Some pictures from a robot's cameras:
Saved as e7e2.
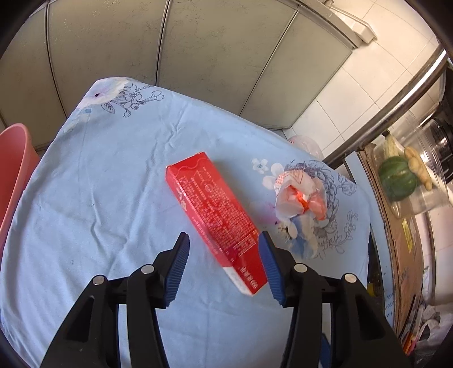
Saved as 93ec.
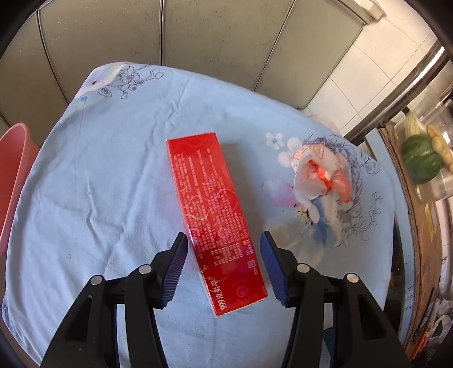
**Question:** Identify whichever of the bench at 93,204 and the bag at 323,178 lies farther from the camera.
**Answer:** The bag.

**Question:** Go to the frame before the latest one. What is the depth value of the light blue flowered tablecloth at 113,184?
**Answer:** 5.8 inches.

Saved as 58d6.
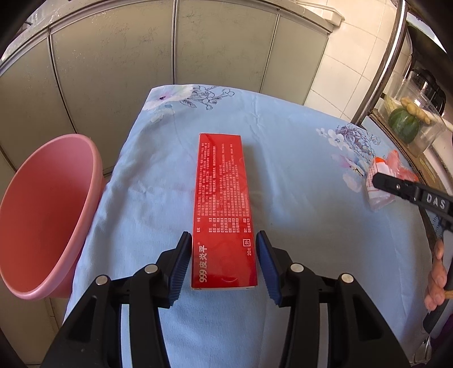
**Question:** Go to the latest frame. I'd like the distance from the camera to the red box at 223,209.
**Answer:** 4.7 inches.

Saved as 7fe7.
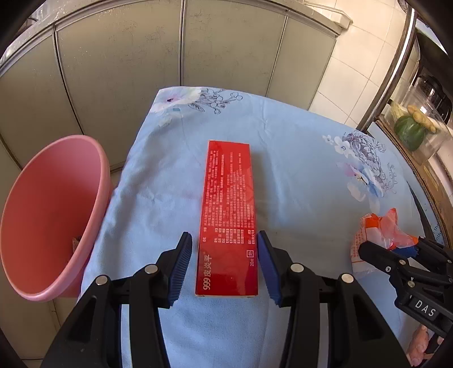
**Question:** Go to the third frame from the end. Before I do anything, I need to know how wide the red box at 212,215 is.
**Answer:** 1.6 inches.

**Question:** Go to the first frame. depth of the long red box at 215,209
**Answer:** 5.8 inches.

